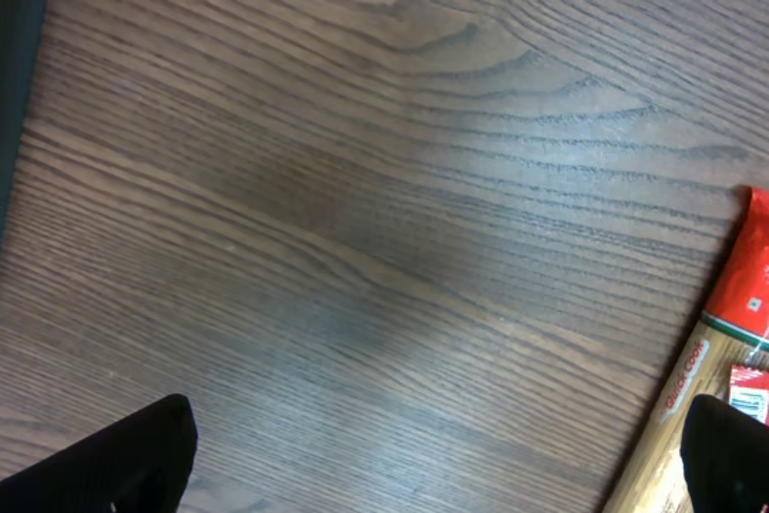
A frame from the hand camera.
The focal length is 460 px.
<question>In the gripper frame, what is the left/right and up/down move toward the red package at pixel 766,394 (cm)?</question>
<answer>Right 15.6 cm, then down 7.8 cm.</answer>
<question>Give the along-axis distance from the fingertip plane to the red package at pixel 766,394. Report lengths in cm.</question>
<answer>9.3 cm.</answer>
